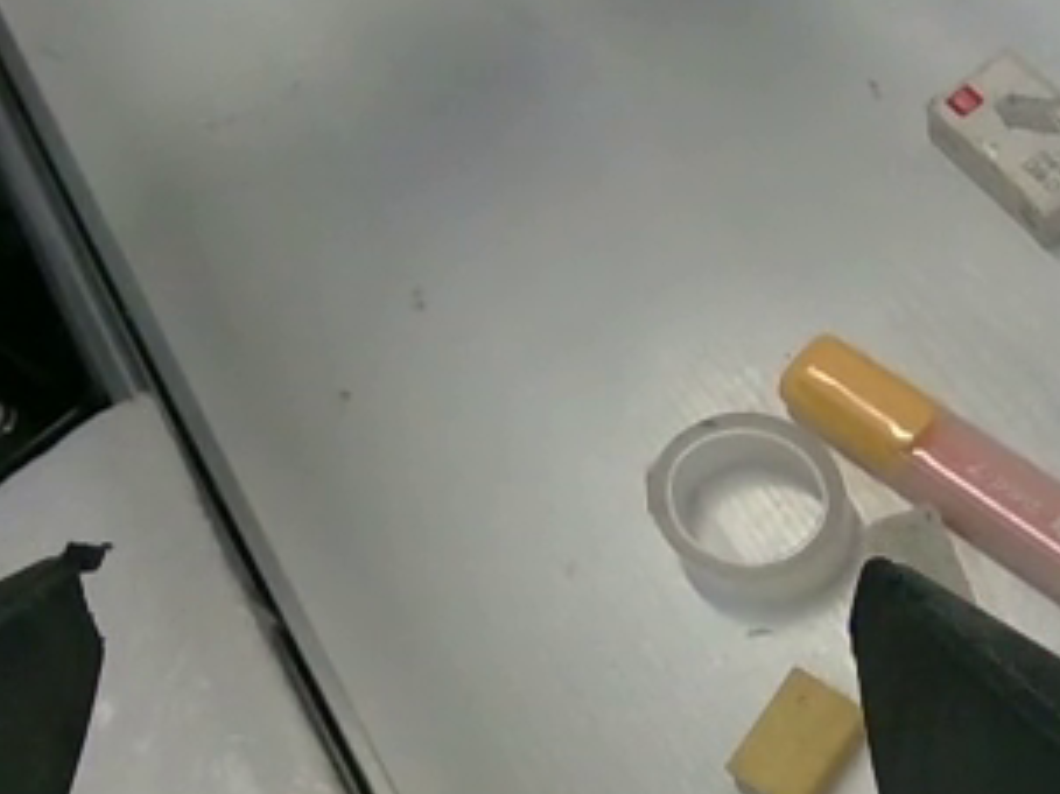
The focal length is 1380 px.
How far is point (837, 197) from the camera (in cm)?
41.5
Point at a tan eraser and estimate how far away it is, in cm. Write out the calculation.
Pixel: (799, 743)
Edges: (760, 721), (842, 776)
Size in pixels = √((842 − 760)² + (776 − 721)²) = 99 px
Real size ≈ 2.3 cm
Distance from the camera = focal length × real size ÷ size in pixels = 1380 × 2.3 ÷ 99 = 32.1 cm
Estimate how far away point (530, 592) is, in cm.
39.7
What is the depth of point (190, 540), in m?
0.445
